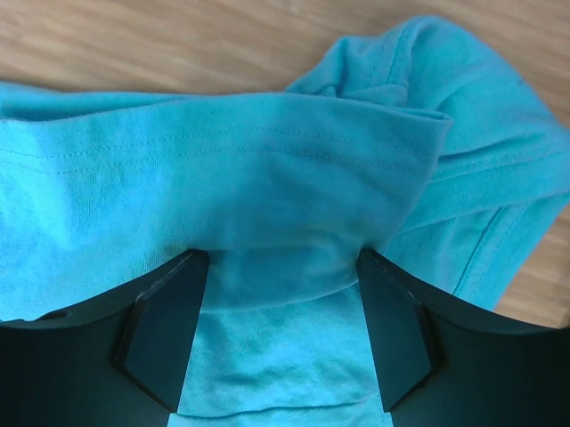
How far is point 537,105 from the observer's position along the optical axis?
0.13 metres

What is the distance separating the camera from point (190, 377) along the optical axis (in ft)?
0.52

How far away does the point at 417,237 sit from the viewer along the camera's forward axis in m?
0.15

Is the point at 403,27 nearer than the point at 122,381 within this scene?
No

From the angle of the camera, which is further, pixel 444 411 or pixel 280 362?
pixel 280 362

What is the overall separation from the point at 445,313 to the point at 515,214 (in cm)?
9.2

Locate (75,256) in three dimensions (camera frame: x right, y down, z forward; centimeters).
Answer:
(-8.5, 1.8, 13.9)

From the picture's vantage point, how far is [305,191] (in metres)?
0.14

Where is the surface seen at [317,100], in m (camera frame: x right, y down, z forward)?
(0.011, -0.040, 0.122)

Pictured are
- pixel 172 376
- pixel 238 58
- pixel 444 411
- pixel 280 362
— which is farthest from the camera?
pixel 280 362

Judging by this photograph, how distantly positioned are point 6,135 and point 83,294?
67 millimetres

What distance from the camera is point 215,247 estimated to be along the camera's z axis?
0.14 meters

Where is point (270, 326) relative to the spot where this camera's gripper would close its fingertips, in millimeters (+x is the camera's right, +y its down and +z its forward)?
(-4, 32, 3)

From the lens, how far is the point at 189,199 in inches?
5.28

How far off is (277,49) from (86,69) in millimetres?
73

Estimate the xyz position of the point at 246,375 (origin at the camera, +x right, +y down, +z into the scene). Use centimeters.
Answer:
(-1.8, 7.4, 15.8)

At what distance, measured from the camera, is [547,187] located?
0.14 metres

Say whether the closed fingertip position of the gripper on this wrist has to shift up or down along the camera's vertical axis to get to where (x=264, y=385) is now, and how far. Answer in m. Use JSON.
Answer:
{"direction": "down", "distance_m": 0.062}

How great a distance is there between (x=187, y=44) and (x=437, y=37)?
0.297 feet

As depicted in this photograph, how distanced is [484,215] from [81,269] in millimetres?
168

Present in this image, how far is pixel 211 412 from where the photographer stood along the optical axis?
16.4 centimetres

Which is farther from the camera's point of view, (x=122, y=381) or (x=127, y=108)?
(x=127, y=108)

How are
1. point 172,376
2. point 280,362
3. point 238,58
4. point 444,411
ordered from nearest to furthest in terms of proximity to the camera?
point 444,411 → point 172,376 → point 238,58 → point 280,362

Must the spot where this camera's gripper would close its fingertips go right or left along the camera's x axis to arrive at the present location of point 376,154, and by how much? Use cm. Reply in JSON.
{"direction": "right", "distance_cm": 3.7}

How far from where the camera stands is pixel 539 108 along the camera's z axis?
129mm

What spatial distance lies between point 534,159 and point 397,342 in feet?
0.31

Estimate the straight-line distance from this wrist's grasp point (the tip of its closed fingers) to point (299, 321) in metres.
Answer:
0.03
